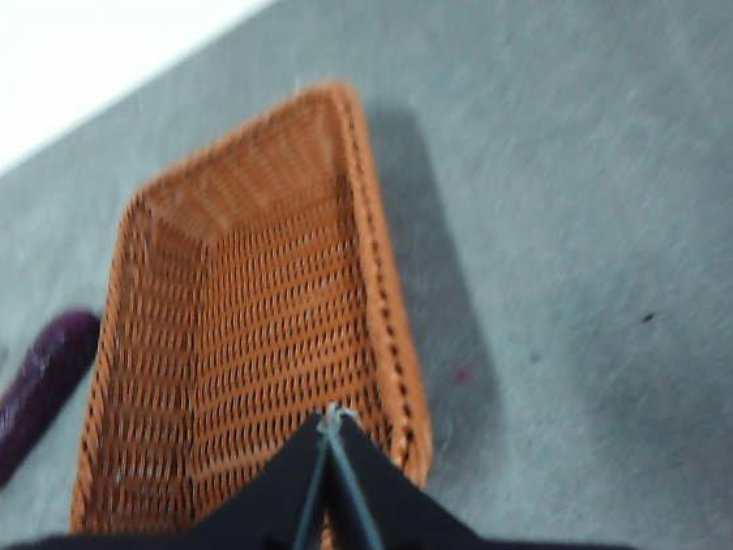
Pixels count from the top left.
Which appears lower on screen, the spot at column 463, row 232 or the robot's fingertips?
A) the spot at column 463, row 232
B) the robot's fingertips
B
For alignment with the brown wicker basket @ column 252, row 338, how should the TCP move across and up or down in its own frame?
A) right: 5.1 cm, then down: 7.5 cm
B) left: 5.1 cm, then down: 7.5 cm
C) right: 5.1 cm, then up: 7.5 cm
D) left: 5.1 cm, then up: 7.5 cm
B
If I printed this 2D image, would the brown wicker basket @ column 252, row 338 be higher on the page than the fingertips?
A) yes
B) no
A
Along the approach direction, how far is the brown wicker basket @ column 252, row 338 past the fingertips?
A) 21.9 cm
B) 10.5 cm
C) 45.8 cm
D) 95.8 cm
A
